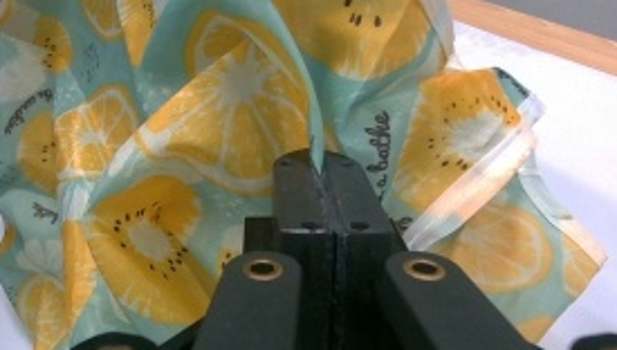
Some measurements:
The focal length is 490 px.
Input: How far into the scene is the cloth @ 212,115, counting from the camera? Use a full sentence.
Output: The depth of the cloth @ 212,115 is 4.7 in.
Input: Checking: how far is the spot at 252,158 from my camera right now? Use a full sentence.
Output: In this image, the depth of the spot at 252,158 is roughly 4.9 in.
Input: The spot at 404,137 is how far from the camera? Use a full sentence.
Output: In camera coordinates, the spot at 404,137 has a depth of 4.8 in.
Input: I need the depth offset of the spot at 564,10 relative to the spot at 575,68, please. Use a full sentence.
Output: The offset in depth of the spot at 564,10 relative to the spot at 575,68 is 38.8 in.
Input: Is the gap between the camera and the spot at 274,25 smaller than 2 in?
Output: no
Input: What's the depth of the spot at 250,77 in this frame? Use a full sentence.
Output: The spot at 250,77 appears at a camera distance of 4.6 in.
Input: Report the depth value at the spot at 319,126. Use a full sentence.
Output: The image puts the spot at 319,126 at a depth of 4.4 in.
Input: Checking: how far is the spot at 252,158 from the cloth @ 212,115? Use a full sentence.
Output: The spot at 252,158 and the cloth @ 212,115 are 0.6 in apart.
